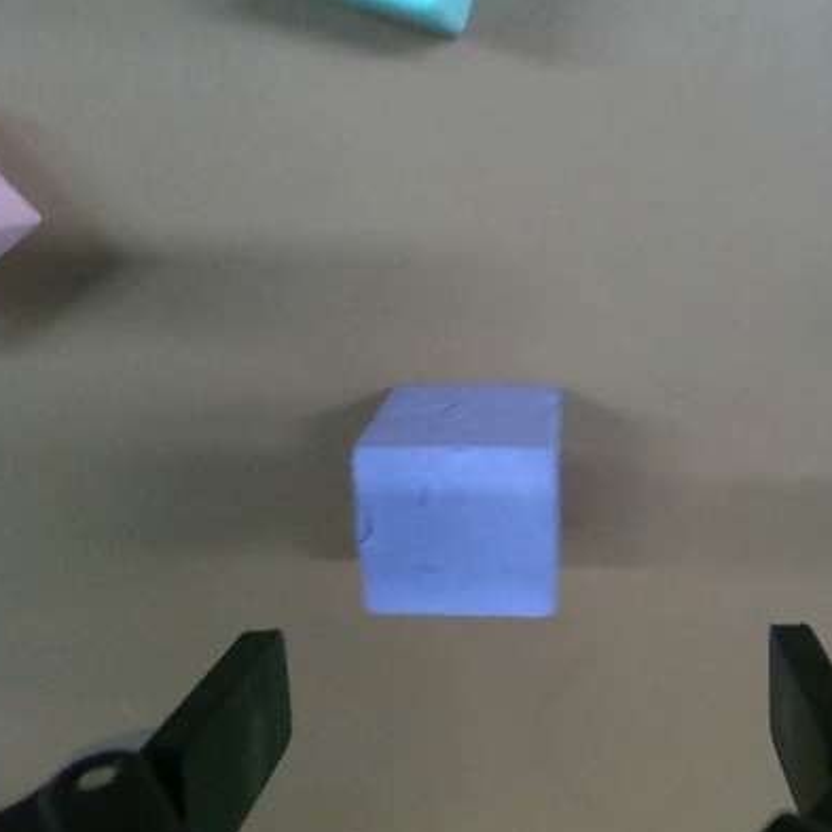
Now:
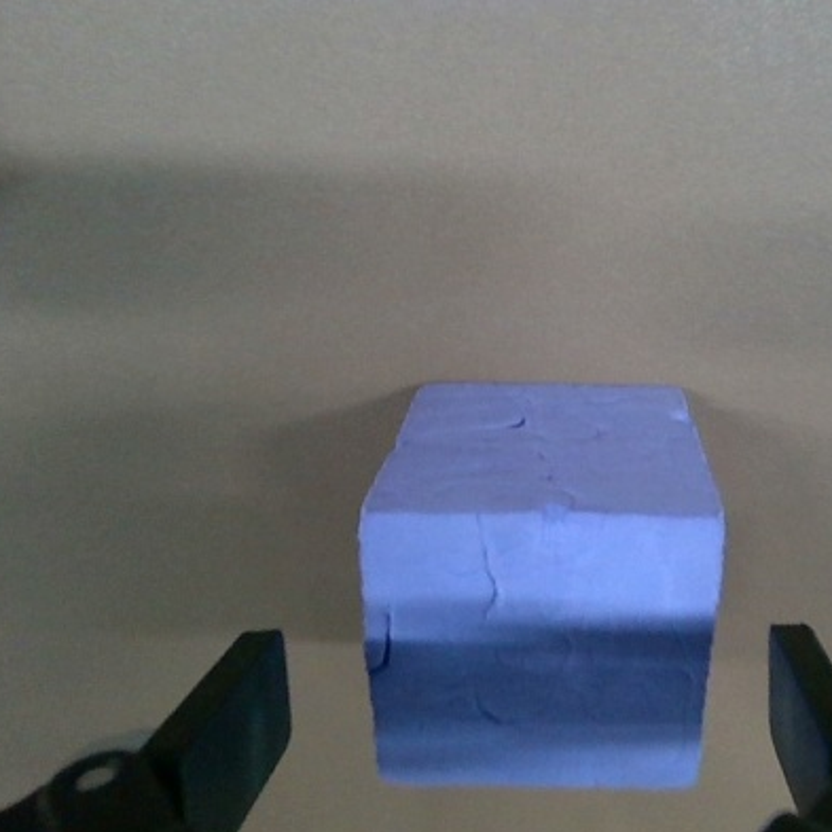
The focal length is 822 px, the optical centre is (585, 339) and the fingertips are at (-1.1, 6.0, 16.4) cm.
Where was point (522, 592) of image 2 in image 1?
[442, 492]
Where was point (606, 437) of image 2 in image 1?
[503, 411]
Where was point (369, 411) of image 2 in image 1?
[362, 403]
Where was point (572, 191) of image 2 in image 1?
[493, 260]
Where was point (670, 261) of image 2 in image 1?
[552, 305]
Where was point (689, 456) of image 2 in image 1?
[547, 418]
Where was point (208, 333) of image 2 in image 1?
[265, 354]
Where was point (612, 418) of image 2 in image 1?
[509, 402]
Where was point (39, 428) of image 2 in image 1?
[158, 419]
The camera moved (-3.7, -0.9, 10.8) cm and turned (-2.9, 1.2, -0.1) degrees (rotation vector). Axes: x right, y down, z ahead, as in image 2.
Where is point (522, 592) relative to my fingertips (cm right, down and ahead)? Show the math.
Same point in image 1: (442, 492)
Lens distortion: small
Without the rotation = (442, 492) rotated by (2.9, -1.2, 0.1) degrees = (425, 450)
Shift in y = 450 - 592 = -142 px
Pixels from centre = 450 - 339 = 111 px
Depth = (focal length · move down - pixels from centre · move ahead) / shift = (822 · (-0.9) - 111 · 10.8) / (-142) = (-739.8 - 1198.8) / (-142) = -1938.6 / (-142) = 13.7 cm
Right of the camera = (x - centre x) · depth / focal length = (522 - 585) · 13.7 / 822 = -1.0 cm
Down from the camera = (y - centre y) · depth / focal length = (592 - 339) · 13.7 / 822 = 4.2 cm
From the fingertips = (right, down, depth) - fingertips = (-1.0, 4.2, 13.7) - (-1.1, 6.0, 16.4) = (0.1, -1.8, -2.7) cm
Is that point where the fingertips would close? no
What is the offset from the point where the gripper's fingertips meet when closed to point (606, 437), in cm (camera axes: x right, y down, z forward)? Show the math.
Same point in image 1: (503, 411)
Lens distortion: small
Without the rotation = (503, 411) rotated by (2.9, -1.2, 0.1) degrees = (486, 369)
Shift in x = 486 - 606 = -120 px
Pixels from centre = 486 - 585 = -99 px
Depth = (focal length · move right - pixels from centre · move ahead) / shift = (822 · (-3.7) - (-99) · 10.8) / (-120) = (-3041.4 - (-1069.2)) / (-120) = -1972.2 / (-120) = 16.4 cm
Right of the camera = (x - centre x) · depth / focal length = (606 - 585) · 16.4 / 822 = 0.4 cm
Down from the camera = (y - centre y) · depth / focal length = (437 - 339) · 16.4 / 822 = 2.0 cm
From the fingertips = (right, down, depth) - fingertips = (0.4, 2.0, 16.4) - (-1.1, 6.0, 16.4) = (1.5, -4.0, 0.0) cm
Is that point where the fingertips would close? no
